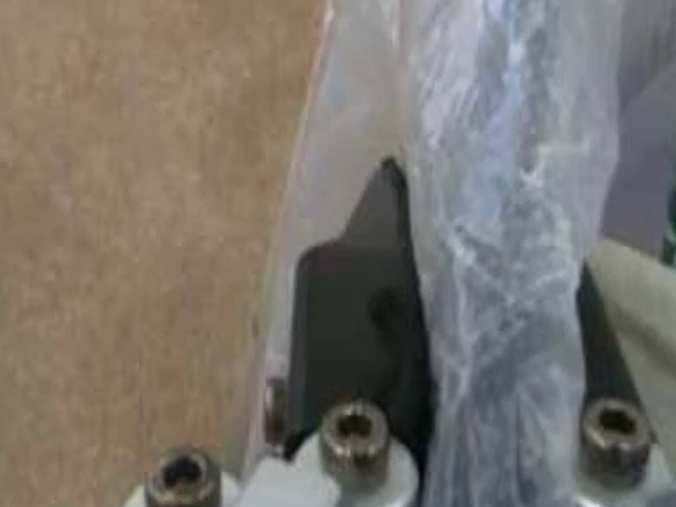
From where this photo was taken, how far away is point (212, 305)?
~57.7 centimetres
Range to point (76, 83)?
~64.9 centimetres
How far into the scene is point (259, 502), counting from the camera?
~8.0 centimetres
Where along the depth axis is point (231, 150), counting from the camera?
~65.8 centimetres
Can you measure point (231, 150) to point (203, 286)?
~10.6 centimetres
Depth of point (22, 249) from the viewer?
~55.7 centimetres
